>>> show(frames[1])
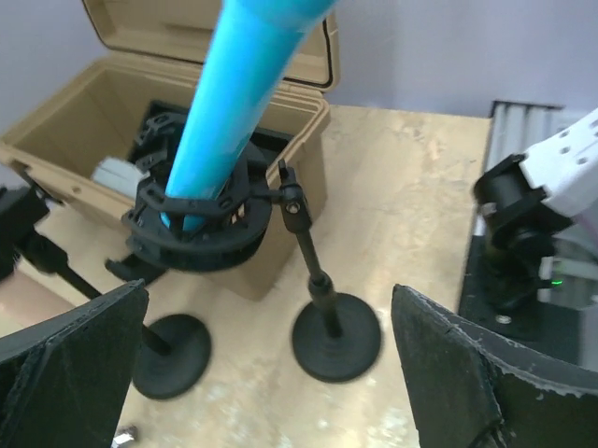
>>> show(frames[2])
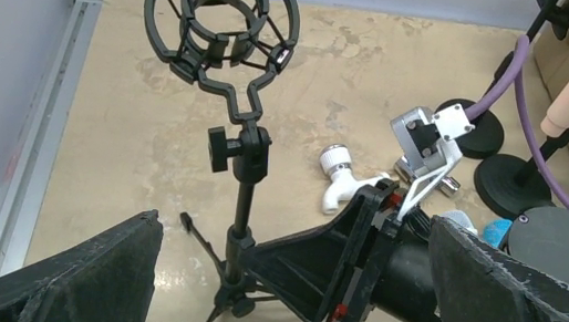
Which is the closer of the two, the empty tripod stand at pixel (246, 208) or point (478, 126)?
Going with the empty tripod stand at pixel (246, 208).
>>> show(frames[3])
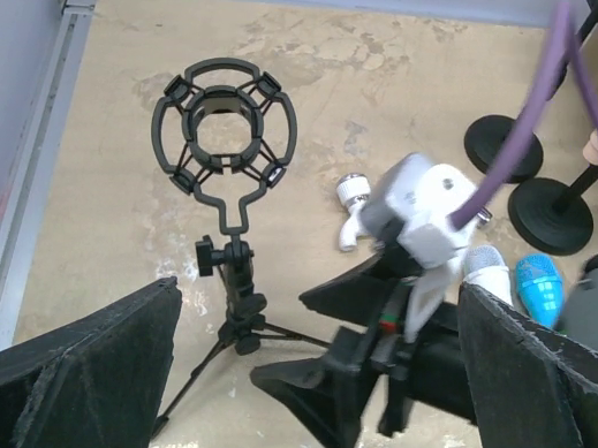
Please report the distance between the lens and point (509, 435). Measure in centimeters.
Somewhere near 9.8 centimeters.
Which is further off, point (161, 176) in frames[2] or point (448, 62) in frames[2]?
Point (448, 62) in frames[2] sits farther back.
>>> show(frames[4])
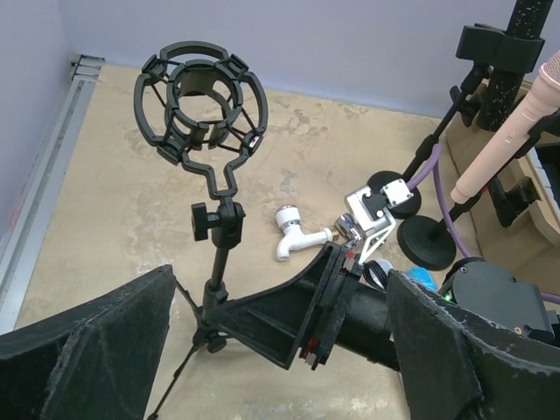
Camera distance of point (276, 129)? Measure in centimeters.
About 75.0 centimeters.
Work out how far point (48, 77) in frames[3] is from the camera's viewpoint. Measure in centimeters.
Its depth is about 65.8 centimeters.
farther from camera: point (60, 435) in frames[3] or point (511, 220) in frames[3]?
Point (511, 220) in frames[3].
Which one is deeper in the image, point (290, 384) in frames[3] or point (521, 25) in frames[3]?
Probably point (521, 25) in frames[3].
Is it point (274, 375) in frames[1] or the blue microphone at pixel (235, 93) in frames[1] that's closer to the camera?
the blue microphone at pixel (235, 93) in frames[1]
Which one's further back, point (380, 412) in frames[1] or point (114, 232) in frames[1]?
Point (114, 232) in frames[1], I'd say.
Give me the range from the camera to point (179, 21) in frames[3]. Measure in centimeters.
Its depth is about 71.3 centimeters.
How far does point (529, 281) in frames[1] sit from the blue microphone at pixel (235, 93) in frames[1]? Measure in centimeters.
I'd say 40.8 centimeters.
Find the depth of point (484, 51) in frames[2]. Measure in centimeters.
Looks like 83.2 centimeters.
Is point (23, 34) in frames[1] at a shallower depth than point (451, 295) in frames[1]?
no
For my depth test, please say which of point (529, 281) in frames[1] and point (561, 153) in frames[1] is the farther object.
My answer is point (529, 281) in frames[1].
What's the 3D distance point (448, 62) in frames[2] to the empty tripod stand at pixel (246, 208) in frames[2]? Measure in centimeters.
~58.8 centimeters
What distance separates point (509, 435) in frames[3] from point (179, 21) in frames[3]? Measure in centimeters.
Roughly 73.0 centimeters in a straight line.
